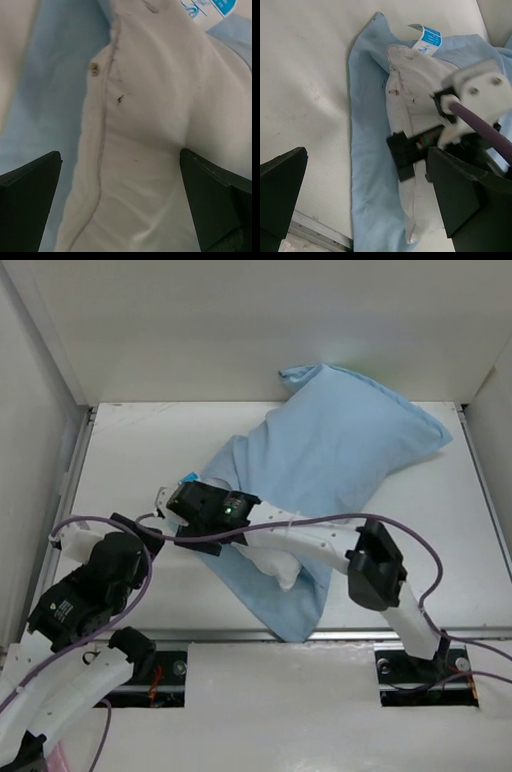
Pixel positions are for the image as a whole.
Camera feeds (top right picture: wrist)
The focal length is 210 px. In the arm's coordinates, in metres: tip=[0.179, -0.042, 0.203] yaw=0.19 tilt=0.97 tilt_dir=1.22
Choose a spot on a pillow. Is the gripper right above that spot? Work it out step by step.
Pillow: pixel (414, 105)
Spot straight below the gripper: (290, 129)
Error right in the picture ≈ 0.158 m
Error up in the picture ≈ 0.035 m
Picture right, in the arm's axes = (cos(yaw), sin(yaw)) = (cos(0.19), sin(0.19)) = (0.982, 0.189)
Picture up, in the arm's axes = (-sin(yaw), cos(yaw)) = (-0.189, 0.982)
Move = error right × picture right + error up × picture up = 0.158 × (0.982, 0.189) + 0.035 × (-0.189, 0.982) = (0.149, 0.064) m
New position = tip + move = (0.179, -0.042) + (0.149, 0.064) = (0.328, 0.022) m
Distance to move = √(0.149² + 0.064²) = 0.162 m
Lined up (within 0.02 m)? 0.162 ≥ 0.02, so no
